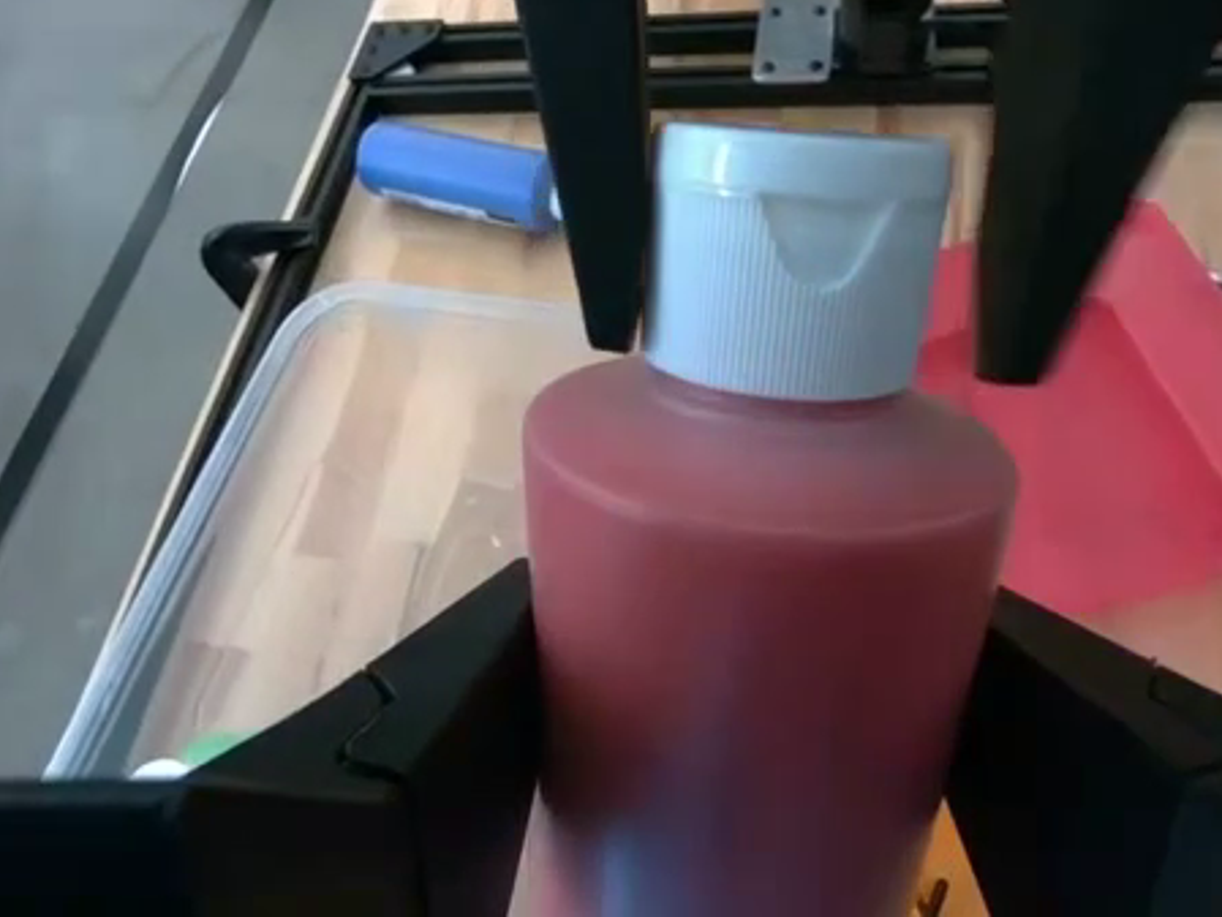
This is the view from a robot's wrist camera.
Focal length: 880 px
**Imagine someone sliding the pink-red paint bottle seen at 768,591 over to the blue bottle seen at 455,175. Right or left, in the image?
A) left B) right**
A)

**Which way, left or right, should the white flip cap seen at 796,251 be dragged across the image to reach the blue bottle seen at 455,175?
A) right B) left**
B)

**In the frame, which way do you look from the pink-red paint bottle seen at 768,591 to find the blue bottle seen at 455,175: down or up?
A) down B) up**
B)

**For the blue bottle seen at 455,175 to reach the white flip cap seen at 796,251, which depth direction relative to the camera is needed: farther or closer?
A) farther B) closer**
B)

